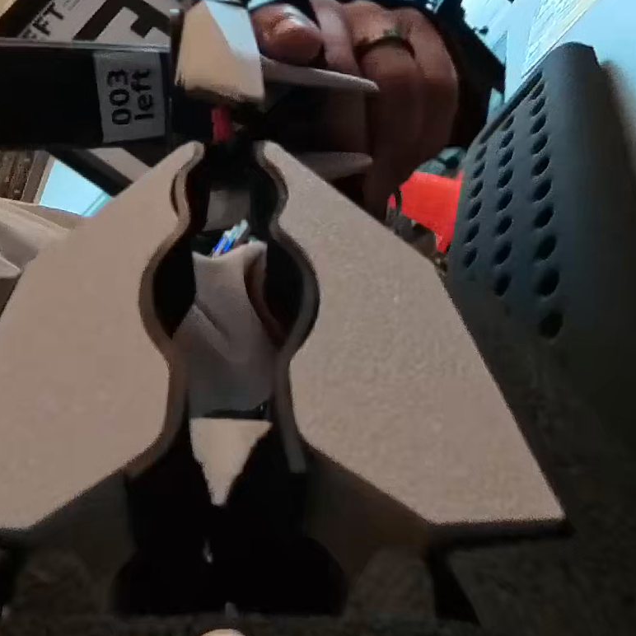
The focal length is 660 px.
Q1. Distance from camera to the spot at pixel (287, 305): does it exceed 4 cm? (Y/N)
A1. Y

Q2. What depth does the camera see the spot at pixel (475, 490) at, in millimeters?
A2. approx. 73 mm

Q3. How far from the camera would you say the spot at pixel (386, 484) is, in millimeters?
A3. approx. 72 mm

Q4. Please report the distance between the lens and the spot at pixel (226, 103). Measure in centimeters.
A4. approx. 15 cm

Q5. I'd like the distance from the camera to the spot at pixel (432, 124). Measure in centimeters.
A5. approx. 25 cm

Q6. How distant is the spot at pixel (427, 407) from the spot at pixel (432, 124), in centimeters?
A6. approx. 19 cm

